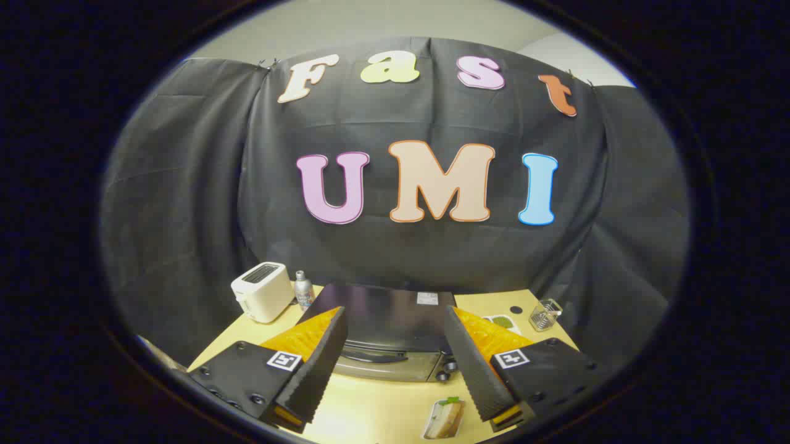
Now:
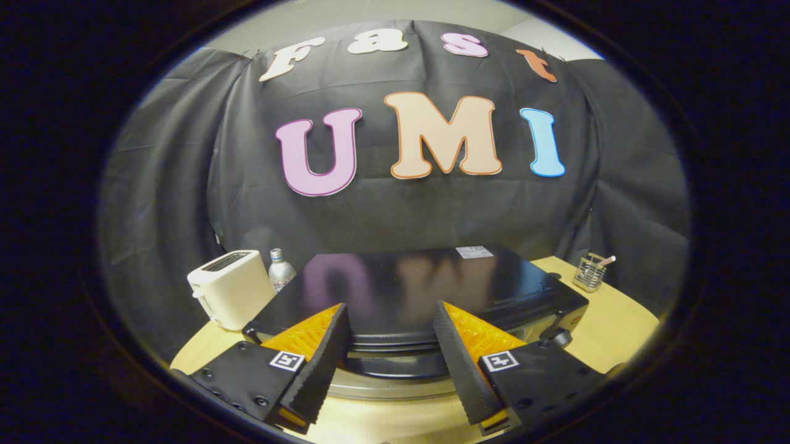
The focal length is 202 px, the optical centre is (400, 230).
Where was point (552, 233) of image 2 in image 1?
[529, 272]
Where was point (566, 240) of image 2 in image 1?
[544, 278]
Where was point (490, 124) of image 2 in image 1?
[486, 174]
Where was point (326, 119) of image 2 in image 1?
[339, 160]
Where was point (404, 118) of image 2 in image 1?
[404, 168]
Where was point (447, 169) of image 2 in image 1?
[437, 216]
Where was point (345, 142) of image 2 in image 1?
[354, 183]
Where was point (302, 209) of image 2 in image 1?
[320, 231]
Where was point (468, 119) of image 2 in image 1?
[465, 170]
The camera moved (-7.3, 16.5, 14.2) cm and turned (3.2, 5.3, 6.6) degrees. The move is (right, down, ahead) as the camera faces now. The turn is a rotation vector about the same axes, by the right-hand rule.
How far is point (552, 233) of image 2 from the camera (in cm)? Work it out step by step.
Match in image 1: (529, 272)
Lens distortion: too large to triangulate
Estimated depth ~ 59.8 cm
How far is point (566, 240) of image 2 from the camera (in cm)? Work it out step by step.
Match in image 1: (544, 278)
Lens distortion: too large to triangulate
Estimated depth ~ 61.1 cm
